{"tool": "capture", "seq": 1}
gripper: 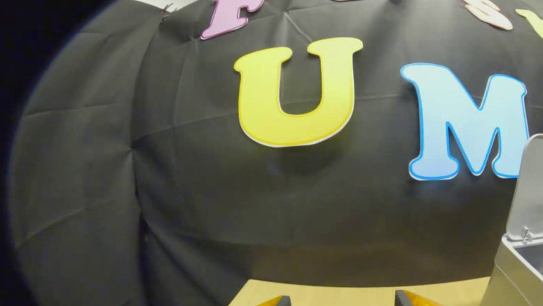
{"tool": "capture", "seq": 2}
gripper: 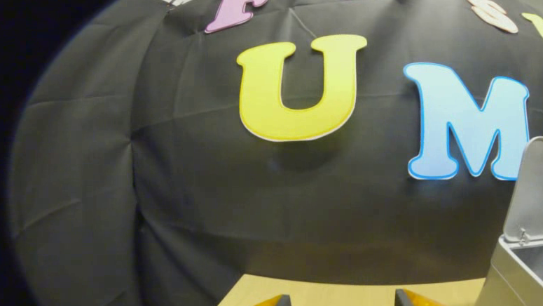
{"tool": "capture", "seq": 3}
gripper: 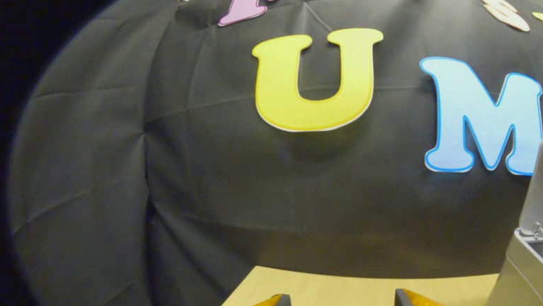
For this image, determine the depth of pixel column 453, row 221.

39.7 centimeters

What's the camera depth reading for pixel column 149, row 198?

75.0 centimeters

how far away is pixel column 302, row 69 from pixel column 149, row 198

70.1 centimeters

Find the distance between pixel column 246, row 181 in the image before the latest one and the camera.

58.9 centimeters

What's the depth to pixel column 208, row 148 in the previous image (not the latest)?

62.4 centimeters

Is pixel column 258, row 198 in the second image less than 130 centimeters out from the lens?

yes

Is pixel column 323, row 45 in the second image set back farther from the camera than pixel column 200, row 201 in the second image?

no

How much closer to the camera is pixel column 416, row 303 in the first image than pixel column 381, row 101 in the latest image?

39.0 centimeters

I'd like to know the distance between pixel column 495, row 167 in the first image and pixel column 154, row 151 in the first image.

99.4 centimeters

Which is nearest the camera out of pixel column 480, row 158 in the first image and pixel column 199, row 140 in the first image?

pixel column 480, row 158 in the first image

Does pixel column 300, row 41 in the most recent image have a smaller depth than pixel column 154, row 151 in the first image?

yes

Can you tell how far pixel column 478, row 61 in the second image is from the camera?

36.4 centimeters

